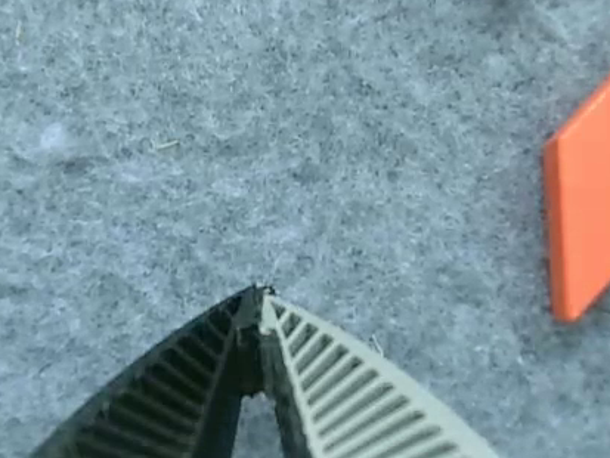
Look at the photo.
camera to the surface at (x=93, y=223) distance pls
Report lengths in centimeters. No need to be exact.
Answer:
Looks like 14 cm.
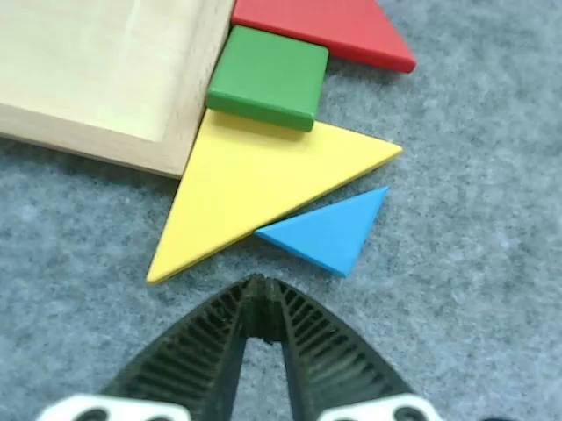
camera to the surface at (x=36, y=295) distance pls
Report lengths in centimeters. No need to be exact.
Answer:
Looks like 13 cm.
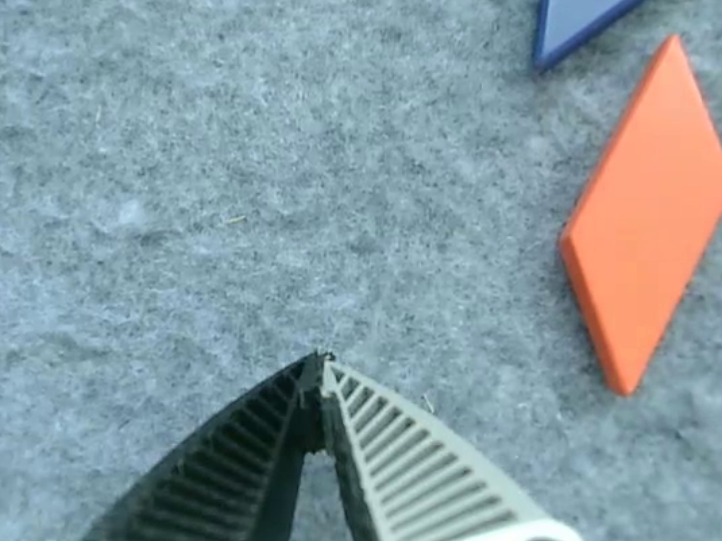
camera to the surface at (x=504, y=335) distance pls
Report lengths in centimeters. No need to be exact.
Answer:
Looks like 13 cm.
